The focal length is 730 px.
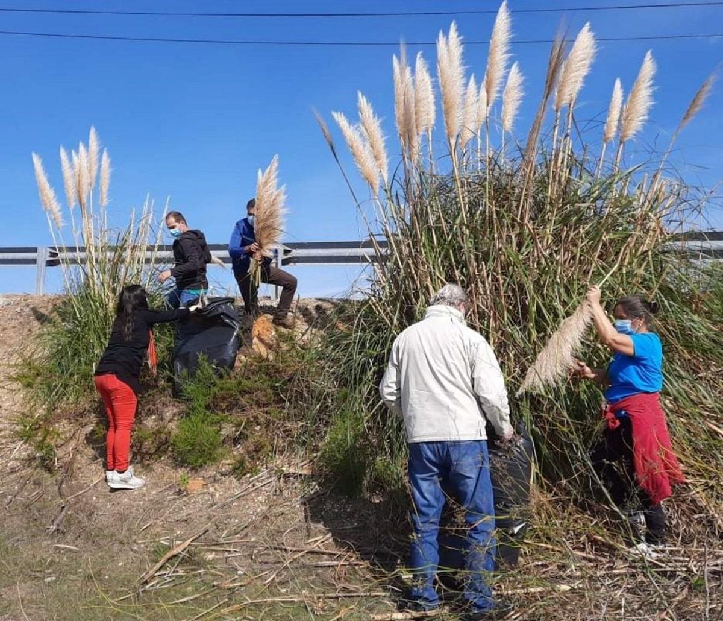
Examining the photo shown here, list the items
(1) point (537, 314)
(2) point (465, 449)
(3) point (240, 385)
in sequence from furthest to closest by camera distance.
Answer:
(3) point (240, 385) > (1) point (537, 314) > (2) point (465, 449)

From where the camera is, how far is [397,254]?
233 inches

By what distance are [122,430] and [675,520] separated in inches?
177

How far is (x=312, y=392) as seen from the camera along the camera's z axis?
253 inches

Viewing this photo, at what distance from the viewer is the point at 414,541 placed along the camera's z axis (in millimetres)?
4324

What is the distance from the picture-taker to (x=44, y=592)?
4777mm

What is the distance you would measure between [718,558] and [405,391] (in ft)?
6.93

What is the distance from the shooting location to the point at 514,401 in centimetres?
509

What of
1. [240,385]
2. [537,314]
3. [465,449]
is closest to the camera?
[465,449]

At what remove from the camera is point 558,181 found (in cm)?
585

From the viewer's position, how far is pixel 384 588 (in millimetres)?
4641

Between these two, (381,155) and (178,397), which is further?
(178,397)

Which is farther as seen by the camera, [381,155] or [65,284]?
[65,284]

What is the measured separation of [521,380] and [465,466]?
3.69ft

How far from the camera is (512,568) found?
14.5 ft

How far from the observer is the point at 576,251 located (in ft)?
18.0

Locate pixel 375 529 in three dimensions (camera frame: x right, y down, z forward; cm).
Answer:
(10, 160, 534)

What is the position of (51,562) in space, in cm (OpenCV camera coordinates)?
(-224, 183, 527)

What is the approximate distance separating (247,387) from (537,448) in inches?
118

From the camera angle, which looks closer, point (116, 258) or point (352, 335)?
point (352, 335)

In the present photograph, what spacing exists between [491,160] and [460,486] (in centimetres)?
292

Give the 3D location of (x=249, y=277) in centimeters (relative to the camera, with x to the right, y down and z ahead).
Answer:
(-119, -35, 772)

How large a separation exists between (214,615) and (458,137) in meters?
4.14
